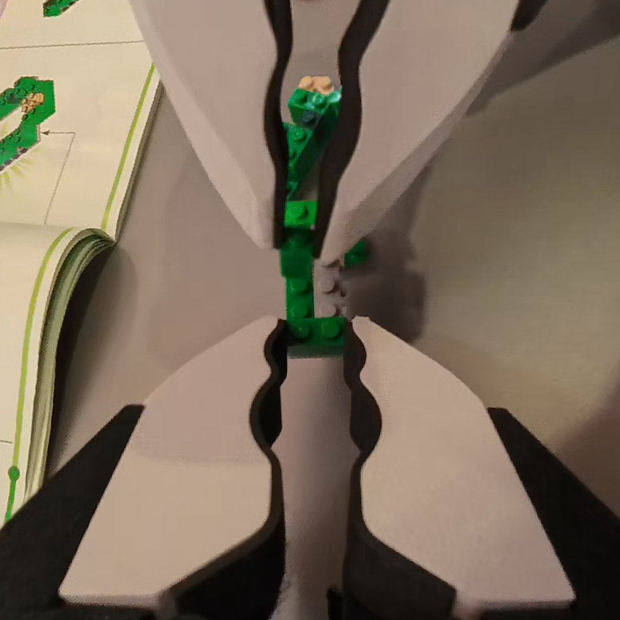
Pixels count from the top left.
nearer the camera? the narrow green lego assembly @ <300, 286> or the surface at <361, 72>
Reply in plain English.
The surface at <361, 72>, it seems.
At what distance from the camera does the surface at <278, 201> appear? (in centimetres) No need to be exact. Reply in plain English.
About 11 centimetres.
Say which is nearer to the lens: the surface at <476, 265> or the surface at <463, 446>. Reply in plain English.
The nearer one is the surface at <463, 446>.
